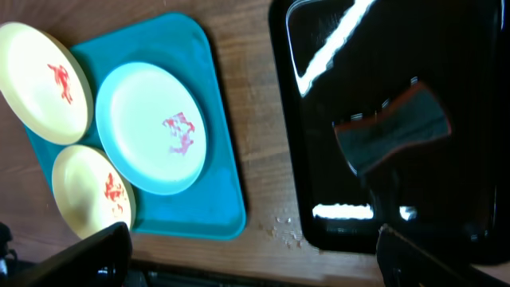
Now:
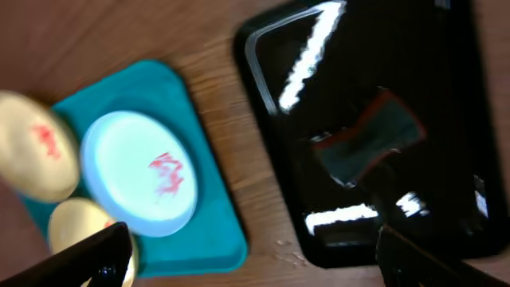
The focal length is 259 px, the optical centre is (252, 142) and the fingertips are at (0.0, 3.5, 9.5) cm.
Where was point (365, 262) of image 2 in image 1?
[362, 251]
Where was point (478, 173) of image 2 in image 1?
[496, 181]
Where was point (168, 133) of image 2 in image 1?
[186, 93]
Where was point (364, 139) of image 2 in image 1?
[388, 127]
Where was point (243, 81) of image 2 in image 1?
[273, 51]
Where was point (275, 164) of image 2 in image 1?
[290, 141]
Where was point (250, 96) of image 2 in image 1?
[277, 68]
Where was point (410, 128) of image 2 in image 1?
[438, 123]
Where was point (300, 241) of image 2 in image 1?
[301, 222]
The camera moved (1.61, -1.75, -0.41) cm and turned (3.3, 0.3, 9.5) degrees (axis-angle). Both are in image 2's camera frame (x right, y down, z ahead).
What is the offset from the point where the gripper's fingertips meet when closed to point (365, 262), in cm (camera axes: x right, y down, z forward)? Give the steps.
Same point in image 1: (362, 251)
Lens distortion: small
Corrected for the turn = (362, 251) rotated by (-3.3, -0.3, -9.5) degrees = (381, 248)
Shift in x = 381 - 365 = 16 px
Pixels from centre = 381 - 252 = 129 px
Depth = (focal length * move right - pixels from centre * move ahead) / shift = (259 * 1.61 - 129 * (-0.41)) / 16 = (416.99 - (-52.89)) / 16 = 469.88 / 16 = 29.4 cm
Right of the camera: about 12.9 cm
Down from the camera: about 13.8 cm
Offset = (right, down, depth) - fingertips = (12.9, 13.8, 29.4) - (0.0, 3.5, 9.5) = (12.9, 10.3, 19.9) cm
If I closed now, would that point be between the fingertips? no
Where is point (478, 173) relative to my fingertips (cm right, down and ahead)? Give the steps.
Same point in image 1: (496, 181)
Lens distortion: small
Corrected for the turn = (496, 181) rotated by (-3.3, -0.3, -9.5) degrees = (499, 155)
Shift in x = 499 - 478 = 21 px
Pixels from centre = 499 - 252 = 247 px
Depth = (focal length * move right - pixels from centre * move ahead) / shift = (259 * 1.61 - 247 * (-0.41)) / 21 = (416.99 - (-101.27)) / 21 = 518.26 / 21 = 24.7 cm
Right of the camera: about 21.8 cm
Down from the camera: about 3.0 cm
Offset = (right, down, depth) - fingertips = (21.8, 3.0, 24.7) - (0.0, 3.5, 9.5) = (21.8, -0.5, 15.2) cm
If I closed now, would that point be between the fingertips? no
